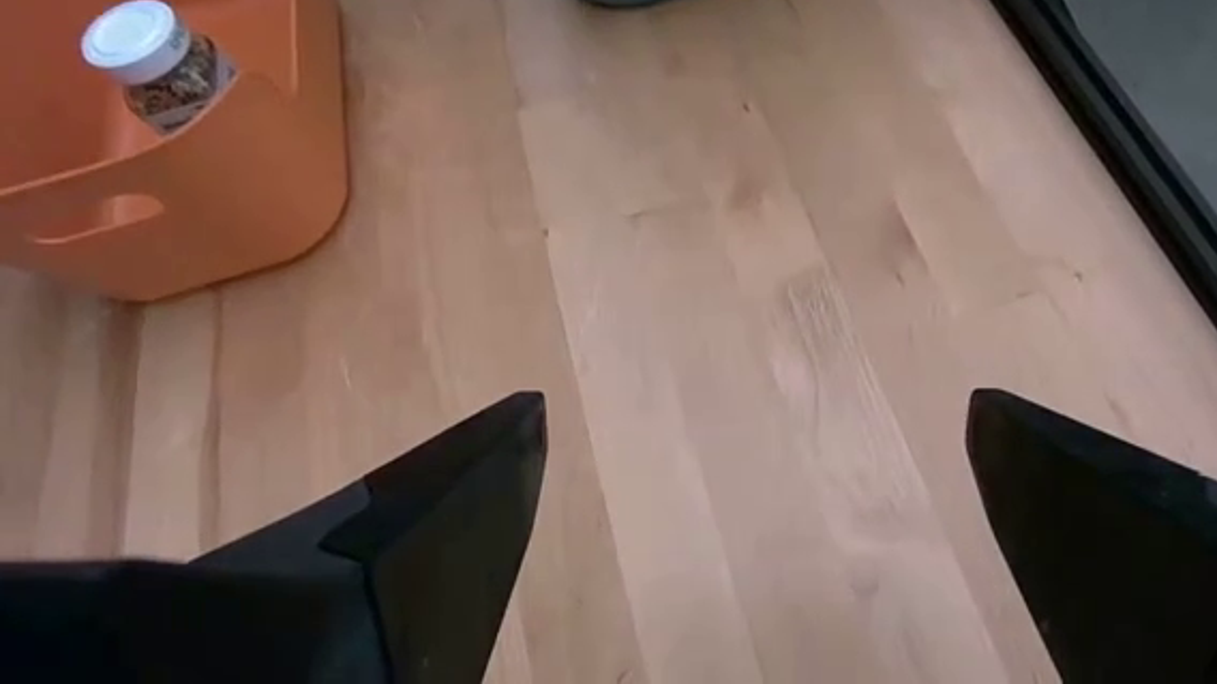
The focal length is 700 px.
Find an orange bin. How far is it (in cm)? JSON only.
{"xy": [144, 215], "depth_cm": 32.0}
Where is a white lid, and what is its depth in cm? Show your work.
Position in the image: (136, 41)
Opposite edges: (96, 68), (175, 16)
Apparent span = √((175 - 96)² + (68 - 16)²) = 95 px
Actual span ≈ 4.2 cm
Distance = focal length · actual span / apparent span = 700 · 4.2 / 95 = 30.9 cm
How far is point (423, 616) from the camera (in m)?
0.069
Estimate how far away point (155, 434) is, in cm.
35.9
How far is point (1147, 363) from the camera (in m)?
0.317
